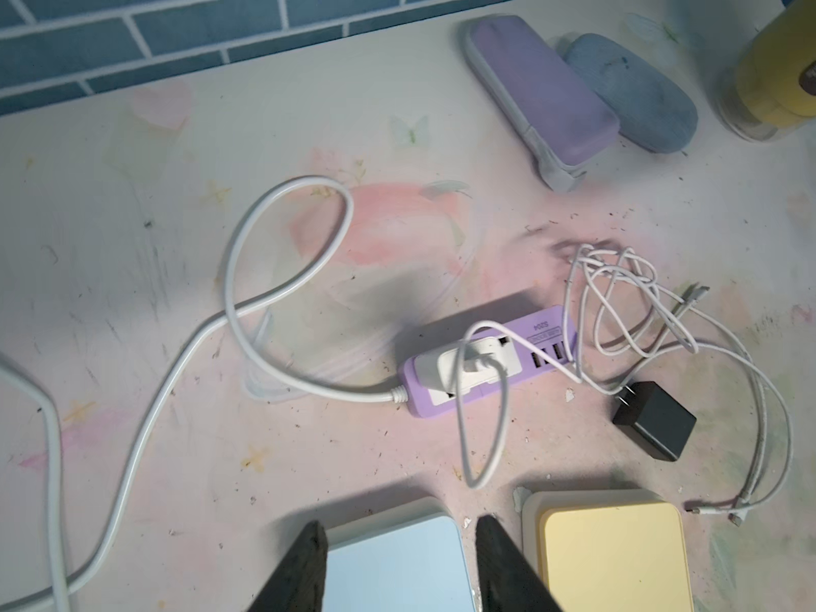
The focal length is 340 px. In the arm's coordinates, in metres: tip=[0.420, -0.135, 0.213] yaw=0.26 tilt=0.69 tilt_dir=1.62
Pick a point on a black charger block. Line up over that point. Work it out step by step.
Black charger block: pixel (651, 417)
Spot straight below the gripper: (360, 442)
Gap right in the picture ~ 0.256 m
Gap up in the picture ~ 0.017 m
Picture right, in the arm's axes = (cos(yaw), sin(yaw)) = (cos(0.26), sin(0.26)) = (0.966, 0.257)
Picture up, in the arm's axes = (-sin(yaw), cos(yaw)) = (-0.257, 0.966)
Move = gap right * picture right + gap up * picture up = 0.256 * (0.966, 0.257) + 0.017 * (-0.257, 0.966) = (0.243, 0.082) m
New position = tip + move = (0.420, -0.135) + (0.243, 0.082) = (0.663, -0.053) m
Length of the move = sqrt(0.243**2 + 0.082**2) = 0.256 m
Already lined up (within 0.02 m)? 0.256 >= 0.02, so no
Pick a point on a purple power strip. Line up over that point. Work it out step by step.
Purple power strip: pixel (539, 326)
Spot straight below the gripper: (360, 442)
Gap right in the picture ~ 0.150 m
Gap up in the picture ~ 0.090 m
Picture right, in the arm's axes = (cos(yaw), sin(yaw)) = (cos(0.26), sin(0.26)) = (0.966, 0.257)
Picture up, in the arm's axes = (-sin(yaw), cos(yaw)) = (-0.257, 0.966)
Move = gap right * picture right + gap up * picture up = 0.150 * (0.966, 0.257) + 0.090 * (-0.257, 0.966) = (0.122, 0.125) m
New position = tip + move = (0.420, -0.135) + (0.122, 0.125) = (0.542, -0.010) m
Length of the move = sqrt(0.122**2 + 0.125**2) = 0.175 m
Already lined up (within 0.02 m)? 0.175 >= 0.02, so no
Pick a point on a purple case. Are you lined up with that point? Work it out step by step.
Purple case: pixel (566, 124)
Spot straight below the gripper: (360, 442)
Gap right in the picture ~ 0.183 m
Gap up in the picture ~ 0.266 m
Picture right, in the arm's axes = (cos(yaw), sin(yaw)) = (cos(0.26), sin(0.26)) = (0.966, 0.257)
Picture up, in the arm's axes = (-sin(yaw), cos(yaw)) = (-0.257, 0.966)
Move = gap right * picture right + gap up * picture up = 0.183 * (0.966, 0.257) + 0.266 * (-0.257, 0.966) = (0.108, 0.304) m
New position = tip + move = (0.420, -0.135) + (0.108, 0.304) = (0.528, 0.169) m
Length of the move = sqrt(0.108**2 + 0.304**2) = 0.323 m
Lined up (within 0.02 m)? 0.323 >= 0.02, so no
